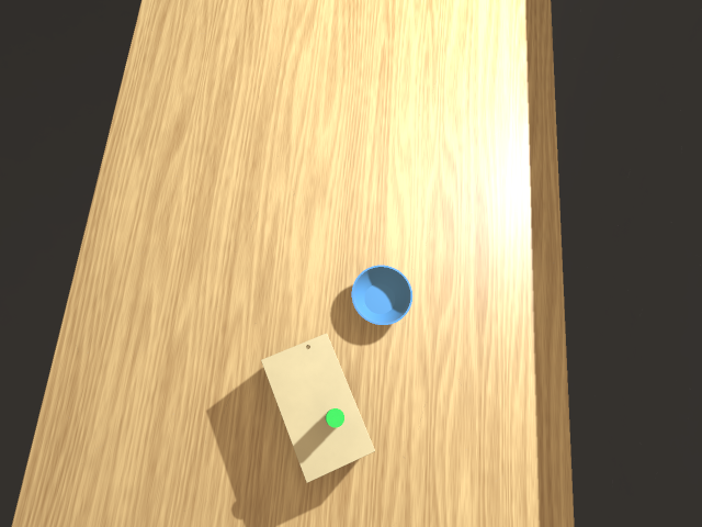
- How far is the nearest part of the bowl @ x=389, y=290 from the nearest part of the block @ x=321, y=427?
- 6 centimeters
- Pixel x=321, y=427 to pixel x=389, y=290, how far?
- 26 centimeters
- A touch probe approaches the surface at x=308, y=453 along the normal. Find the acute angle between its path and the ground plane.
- 90 deg
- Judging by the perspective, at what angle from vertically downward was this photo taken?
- 17 deg
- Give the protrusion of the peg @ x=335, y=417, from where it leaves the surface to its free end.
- 5 centimeters
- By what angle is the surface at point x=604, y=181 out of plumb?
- 0 deg
